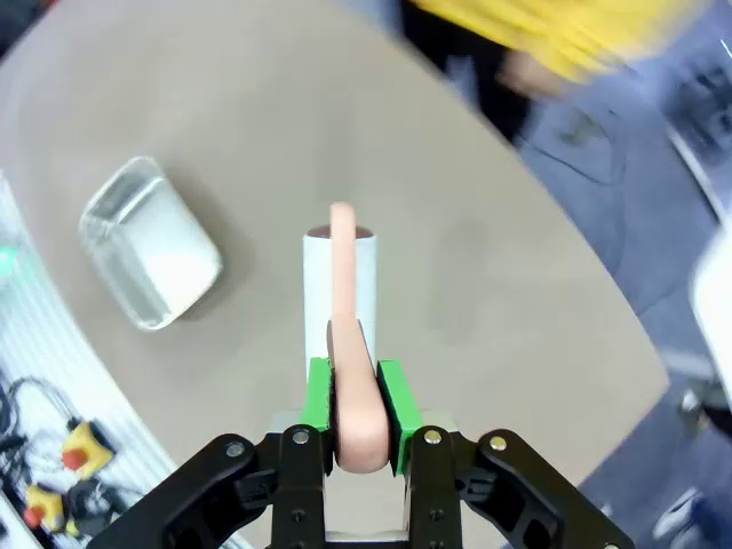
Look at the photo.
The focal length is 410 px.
What depth would a depth sensor at the camera report for the surface at (164,157) in inches?
Answer:
19.1 inches
I need to know which is nearer the camera, the surface at (14,309) or the surface at (239,360).
Answer:
the surface at (239,360)
What is the depth value of the surface at (256,293) in inches?
Answer:
18.9 inches
